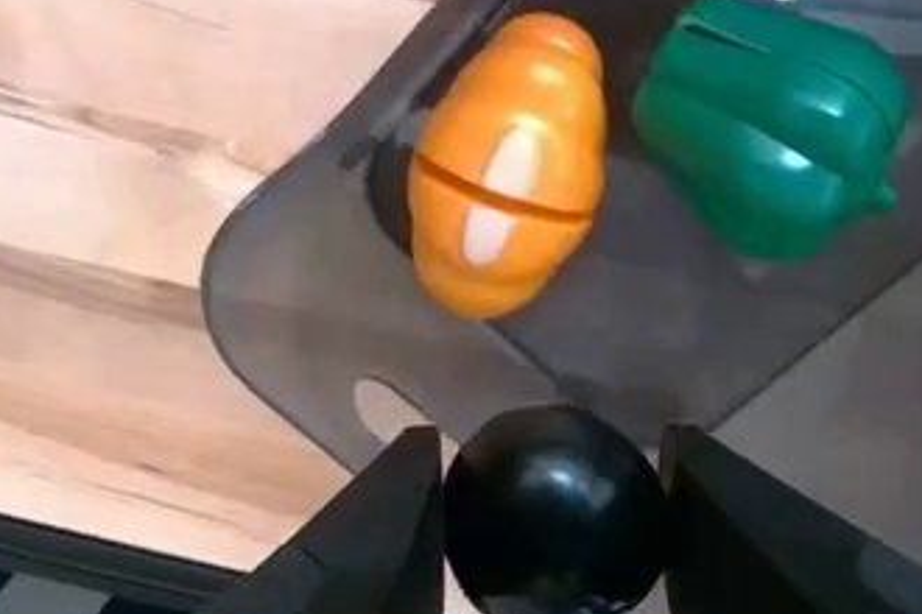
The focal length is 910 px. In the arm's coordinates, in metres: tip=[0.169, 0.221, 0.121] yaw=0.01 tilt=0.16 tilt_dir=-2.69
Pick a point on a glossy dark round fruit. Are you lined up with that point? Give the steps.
Glossy dark round fruit: at (549, 509)
Going straight down, the gripper lands at: (564, 464)
Error right in the image ≈ -0.001 m
Error up in the image ≈ 0.007 m, ignoring height (the point only appears below the landing spot because of the viewpoint)
Image right, in the arm's axes = (cos(yaw), sin(yaw)) = (cos(0.01), sin(0.01)) = (1.000, 0.010)
Image up, in the arm's axes = (-sin(yaw), cos(yaw)) = (-0.010, 1.000)
Move = error right × image right + error up × image up = -0.001 × (1.000, 0.010) + 0.007 × (-0.010, 1.000) = (-0.001, 0.007) m
Target = tip + move = (0.169, 0.221) + (-0.001, 0.007) = (0.168, 0.228) m
Distance to move = √((-0.001)² + 0.007²) = 0.007 m
Lined up (within 0.02 m)? 0.007 < 0.02, so yes
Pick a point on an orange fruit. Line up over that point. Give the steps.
Orange fruit: at (512, 154)
Going straight down, the gripper lands at: (564, 464)
Error right in the image ≈ -0.018 m
Error up in the image ≈ 0.012 m
Image right, in the arm's axes = (cos(yaw), sin(yaw)) = (cos(0.01), sin(0.01)) = (1.000, 0.010)
Image up, in the arm's axes = (-sin(yaw), cos(yaw)) = (-0.010, 1.000)
Move = error right × image right + error up × image up = -0.018 × (1.000, 0.010) + 0.012 × (-0.010, 1.000) = (-0.018, 0.012) m
Target = tip + move = (0.169, 0.221) + (-0.018, 0.012) = (0.151, 0.233) m
Distance to move = √((-0.018)² + 0.012²) = 0.022 m
Lined up before the move (within 0.02 m)? 0.022 ≥ 0.02, so no
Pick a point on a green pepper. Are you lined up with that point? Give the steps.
Green pepper: at (766, 118)
Going straight down, the gripper lands at: (564, 464)
Error right in the image ≈ 0.032 m
Error up in the image ≈ 0.024 m
Image right, in the arm's axes = (cos(yaw), sin(yaw)) = (cos(0.01), sin(0.01)) = (1.000, 0.010)
Image up, in the arm's axes = (-sin(yaw), cos(yaw)) = (-0.010, 1.000)
Move = error right × image right + error up × image up = 0.032 × (1.000, 0.010) + 0.024 × (-0.010, 1.000) = (0.032, 0.024) m
Target = tip + move = (0.169, 0.221) + (0.032, 0.024) = (0.201, 0.245) m
Distance to move = √(0.032² + 0.024²) = 0.040 m
Lined up (within 0.02 m)? 0.040 ≥ 0.02, so no
